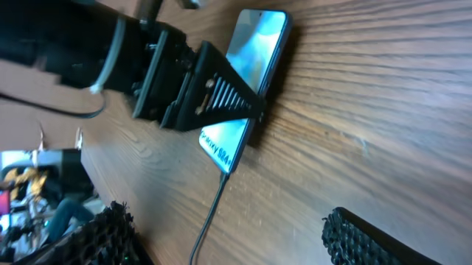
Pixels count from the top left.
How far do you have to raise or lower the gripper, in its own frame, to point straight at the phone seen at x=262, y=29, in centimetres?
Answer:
Up 6.6 centimetres
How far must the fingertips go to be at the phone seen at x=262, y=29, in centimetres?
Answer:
Roughly 17.8 centimetres
